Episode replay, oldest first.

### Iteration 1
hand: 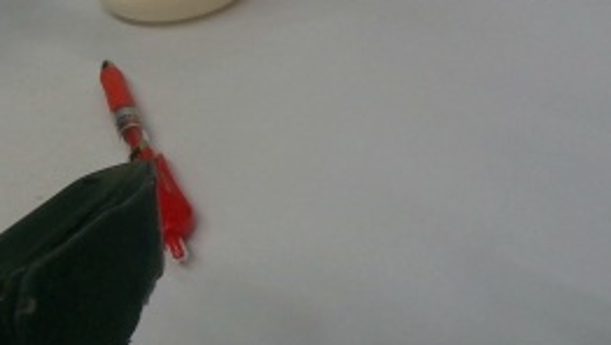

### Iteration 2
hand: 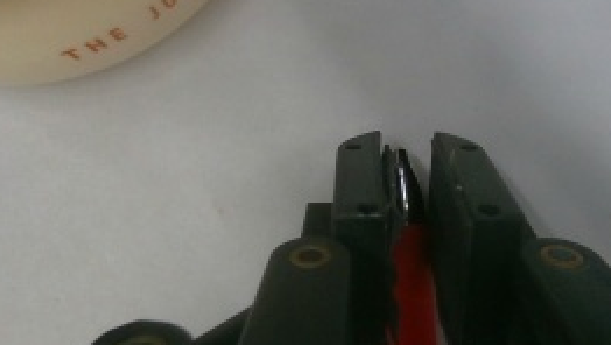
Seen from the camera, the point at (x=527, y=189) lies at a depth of 4.3 inches.
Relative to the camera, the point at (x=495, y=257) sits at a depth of 2.7 inches.
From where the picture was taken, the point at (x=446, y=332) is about 3.1 inches away.
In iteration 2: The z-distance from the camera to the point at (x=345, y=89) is 4.6 inches.
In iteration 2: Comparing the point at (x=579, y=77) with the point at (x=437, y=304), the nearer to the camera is the point at (x=437, y=304).
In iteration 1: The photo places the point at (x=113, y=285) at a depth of 2.9 inches.
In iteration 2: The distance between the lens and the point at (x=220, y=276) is 4.4 inches.
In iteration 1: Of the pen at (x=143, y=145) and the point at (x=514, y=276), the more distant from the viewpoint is the pen at (x=143, y=145).
